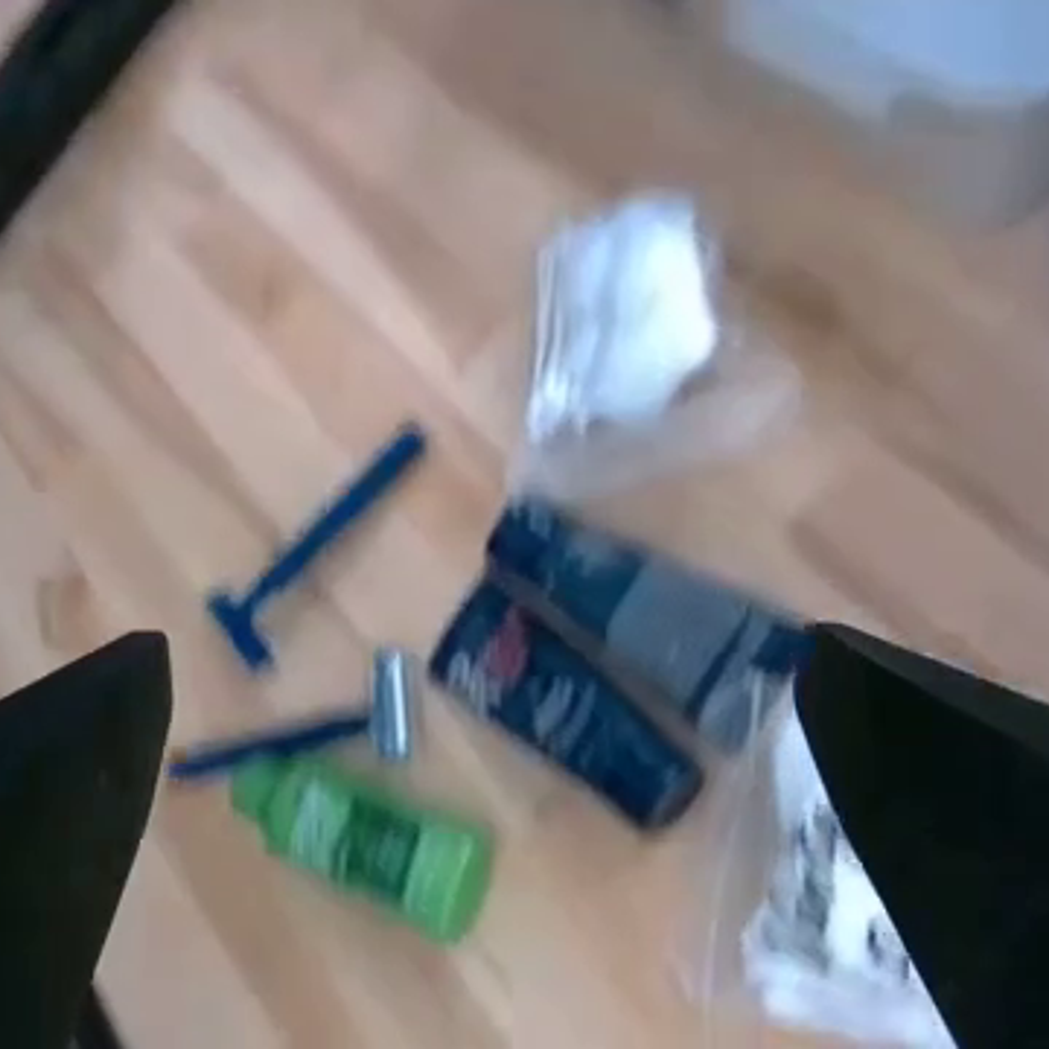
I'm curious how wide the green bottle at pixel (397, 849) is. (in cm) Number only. 3.3
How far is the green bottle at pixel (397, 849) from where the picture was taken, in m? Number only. 0.310
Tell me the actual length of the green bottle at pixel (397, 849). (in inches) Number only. 4.0
